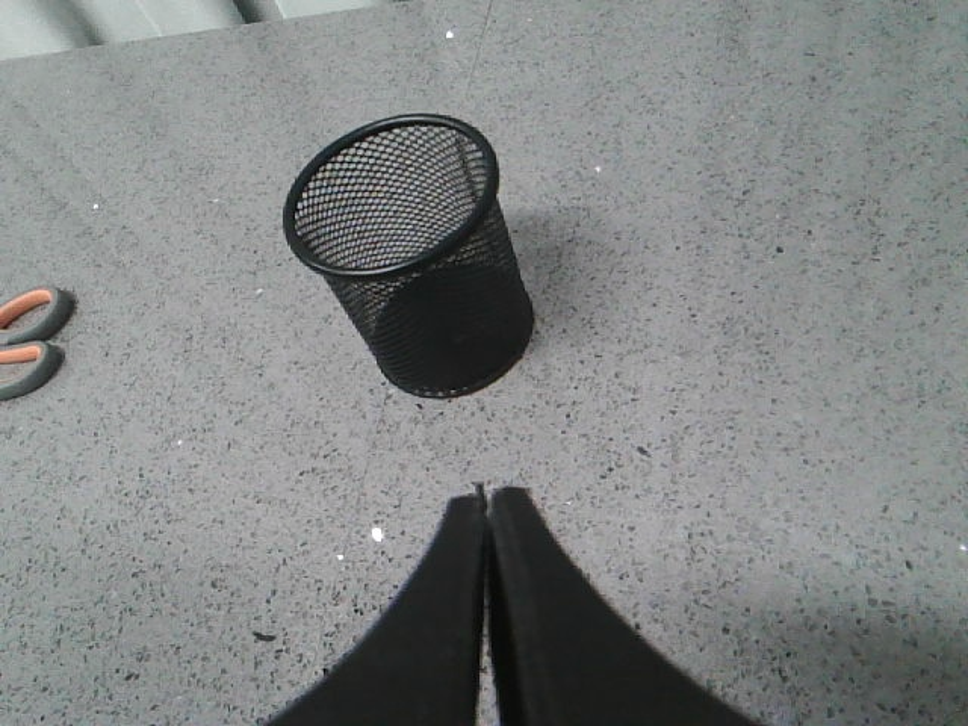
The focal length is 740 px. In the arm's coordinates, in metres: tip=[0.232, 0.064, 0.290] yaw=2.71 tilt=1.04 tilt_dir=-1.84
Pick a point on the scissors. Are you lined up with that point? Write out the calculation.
Scissors: at (21, 344)
Going straight down, the gripper lands: below the picture
Error right in the picture ≈ -0.317 m
Error up in the picture ≈ 0.224 m
Picture right, in the arm's axes = (cos(yaw), sin(yaw)) = (cos(2.71), sin(2.71)) = (-0.908, 0.418)
Picture up, in the arm's axes = (-sin(yaw), cos(yaw)) = (-0.418, -0.908)
Move = error right × picture right + error up × picture up = -0.317 × (-0.908, 0.418) + 0.224 × (-0.418, -0.908) = (0.194, -0.336) m
New position = tip + move = (0.232, 0.064) + (0.194, -0.336) = (0.426, -0.272) m
Distance to move = √(0.194² + (-0.336)²) = 0.388 m
Lined up (within 0.02 m)? 0.388 ≥ 0.02, so no
